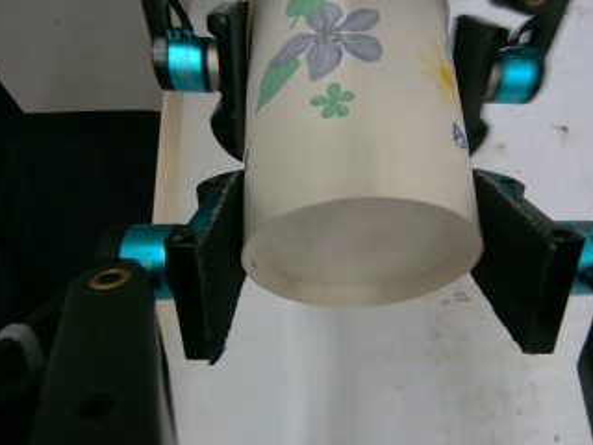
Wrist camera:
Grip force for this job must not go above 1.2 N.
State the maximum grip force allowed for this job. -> The maximum grip force allowed is 1.2 N.
distance from camera to the cup located at column 358, row 147? Roughly is fine. -> 7 centimeters
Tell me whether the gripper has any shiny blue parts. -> Yes, there are shiny blue parts on the gripper.
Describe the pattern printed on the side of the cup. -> Colourful flowers and green leaves
How much deeper does pixel column 343, row 342 sit in the image than pixel column 353, row 210? Roughly is fine. -> 14 centimeters
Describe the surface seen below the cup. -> It is a whitish surface with some dark marks and stains.
